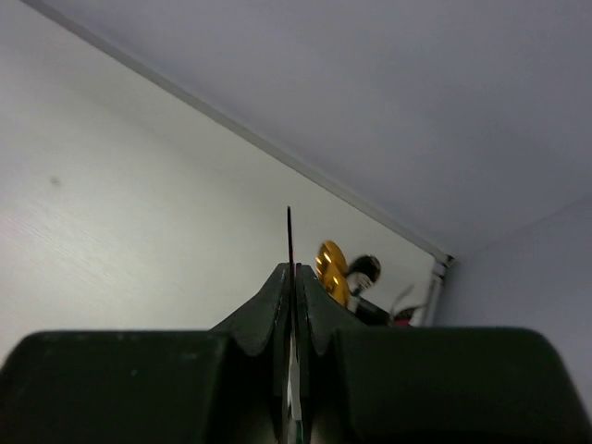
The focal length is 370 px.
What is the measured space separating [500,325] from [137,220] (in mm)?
567

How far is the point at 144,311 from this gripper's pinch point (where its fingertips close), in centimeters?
41.9

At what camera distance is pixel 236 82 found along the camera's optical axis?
2.086ft

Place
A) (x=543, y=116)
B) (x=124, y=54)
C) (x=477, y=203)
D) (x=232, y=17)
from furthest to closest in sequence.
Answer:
(x=124, y=54), (x=477, y=203), (x=232, y=17), (x=543, y=116)

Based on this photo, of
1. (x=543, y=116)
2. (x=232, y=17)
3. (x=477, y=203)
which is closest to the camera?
(x=543, y=116)

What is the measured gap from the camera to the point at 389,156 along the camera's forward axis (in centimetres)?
61.6

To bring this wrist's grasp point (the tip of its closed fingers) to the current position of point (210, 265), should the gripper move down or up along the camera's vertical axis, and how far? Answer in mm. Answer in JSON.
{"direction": "down", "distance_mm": 49}

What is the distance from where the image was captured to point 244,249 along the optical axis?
588 millimetres

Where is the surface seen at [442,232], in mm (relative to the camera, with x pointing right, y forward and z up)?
(287, 697, -23)

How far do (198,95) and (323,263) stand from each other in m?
0.439

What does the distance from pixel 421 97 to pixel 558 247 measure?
0.956 ft

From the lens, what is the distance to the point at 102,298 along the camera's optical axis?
1.604ft

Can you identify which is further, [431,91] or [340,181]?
[340,181]

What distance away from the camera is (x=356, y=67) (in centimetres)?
51.9

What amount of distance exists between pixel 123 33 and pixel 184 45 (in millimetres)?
136

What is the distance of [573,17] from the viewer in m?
0.376

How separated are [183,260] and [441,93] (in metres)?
0.439

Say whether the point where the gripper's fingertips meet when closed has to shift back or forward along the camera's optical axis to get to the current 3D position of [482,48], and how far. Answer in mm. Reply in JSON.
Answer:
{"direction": "forward", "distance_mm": 284}

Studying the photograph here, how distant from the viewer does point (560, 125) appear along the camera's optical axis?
459mm

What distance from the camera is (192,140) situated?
0.646 m

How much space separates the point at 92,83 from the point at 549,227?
78.9cm

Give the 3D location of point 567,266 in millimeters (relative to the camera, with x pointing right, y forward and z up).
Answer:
(369, 484, -62)

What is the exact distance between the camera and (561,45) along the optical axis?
398 mm

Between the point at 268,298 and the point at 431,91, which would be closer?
the point at 268,298

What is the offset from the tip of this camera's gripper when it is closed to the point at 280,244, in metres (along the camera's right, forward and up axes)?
(-0.020, 0.464, -0.020)

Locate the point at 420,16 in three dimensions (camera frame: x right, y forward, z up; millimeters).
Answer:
(154, 434, 246)
